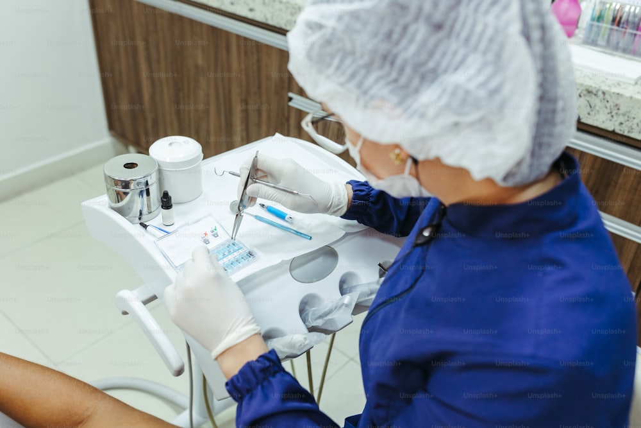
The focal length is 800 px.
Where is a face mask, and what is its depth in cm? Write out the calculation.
Pixel: (390, 181)
Opposite edges: (345, 142), (428, 197)
Size in the image = sqrt((428 - 345)^2 + (197 - 142)^2) = 100 px
Physical size: about 14.0 cm
Distance from the camera = focal length * physical size / size in the image = 800 * 14.0 / 100 = 112.0 cm
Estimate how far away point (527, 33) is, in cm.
94.0
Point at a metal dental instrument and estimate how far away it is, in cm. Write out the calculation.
Pixel: (275, 186)
Opposite edges: (226, 171), (317, 202)
Size in the image = sqrt((317 - 226)^2 + (202 - 171)^2) = 96 px
Physical size: about 16.6 cm
Distance from the camera = focal length * physical size / size in the image = 800 * 16.6 / 96 = 138.3 cm
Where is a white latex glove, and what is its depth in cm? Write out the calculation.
Pixel: (209, 304)
Opposite edges: (185, 263), (234, 344)
Size in the image = sqrt((234 - 185)^2 + (344 - 263)^2) = 95 px
Physical size: about 14.5 cm
Distance from the camera = focal length * physical size / size in the image = 800 * 14.5 / 95 = 122.1 cm
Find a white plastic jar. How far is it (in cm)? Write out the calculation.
Pixel: (179, 167)
Opposite edges: (170, 136), (189, 201)
Size in the image = sqrt((189 - 170)^2 + (201 - 136)^2) = 68 px
Physical size: about 11.7 cm
Distance from the camera = focal length * physical size / size in the image = 800 * 11.7 / 68 = 137.6 cm
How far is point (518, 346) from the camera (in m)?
1.01
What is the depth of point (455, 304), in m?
1.08
